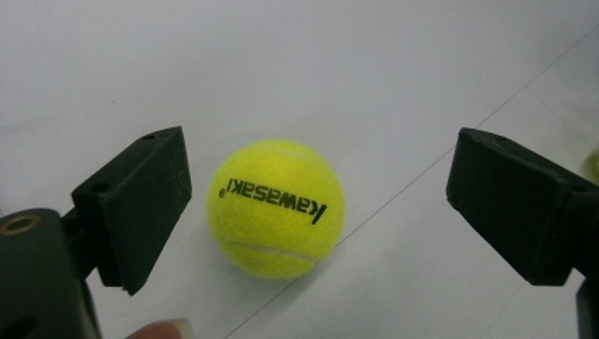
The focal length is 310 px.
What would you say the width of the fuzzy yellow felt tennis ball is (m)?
around 0.06m
